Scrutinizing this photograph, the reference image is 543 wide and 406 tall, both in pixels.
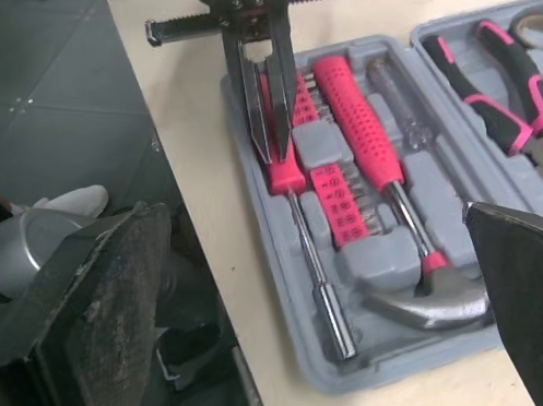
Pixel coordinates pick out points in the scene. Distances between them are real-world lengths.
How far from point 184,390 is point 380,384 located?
2.442ft

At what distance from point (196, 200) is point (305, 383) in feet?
0.360

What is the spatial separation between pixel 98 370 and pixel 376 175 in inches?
7.13

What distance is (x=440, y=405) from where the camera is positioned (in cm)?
17.5

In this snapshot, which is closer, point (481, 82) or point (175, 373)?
point (481, 82)

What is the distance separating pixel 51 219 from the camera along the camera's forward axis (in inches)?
14.76

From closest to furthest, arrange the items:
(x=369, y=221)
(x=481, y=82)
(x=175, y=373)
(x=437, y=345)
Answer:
(x=437, y=345) → (x=369, y=221) → (x=481, y=82) → (x=175, y=373)

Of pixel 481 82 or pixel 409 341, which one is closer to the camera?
pixel 409 341

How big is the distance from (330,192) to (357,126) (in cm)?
4.4

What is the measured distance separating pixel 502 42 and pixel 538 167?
0.094 m

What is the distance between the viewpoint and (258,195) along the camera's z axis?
0.220m

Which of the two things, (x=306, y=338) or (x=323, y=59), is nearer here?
(x=306, y=338)

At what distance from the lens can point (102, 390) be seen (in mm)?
64

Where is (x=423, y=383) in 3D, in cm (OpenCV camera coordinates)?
(6.3, 7.5, 18.0)

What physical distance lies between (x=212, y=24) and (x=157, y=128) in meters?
0.075

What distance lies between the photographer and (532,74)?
0.789 ft

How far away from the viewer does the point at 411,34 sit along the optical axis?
0.271m

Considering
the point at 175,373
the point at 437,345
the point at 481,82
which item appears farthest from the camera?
the point at 175,373

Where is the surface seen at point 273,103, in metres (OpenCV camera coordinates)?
(0.001, -0.052, 0.219)

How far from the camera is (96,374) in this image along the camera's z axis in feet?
0.207

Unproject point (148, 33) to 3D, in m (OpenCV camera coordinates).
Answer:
(-0.070, -0.096, 0.241)

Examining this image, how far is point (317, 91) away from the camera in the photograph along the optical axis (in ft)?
0.851

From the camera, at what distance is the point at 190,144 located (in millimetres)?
258
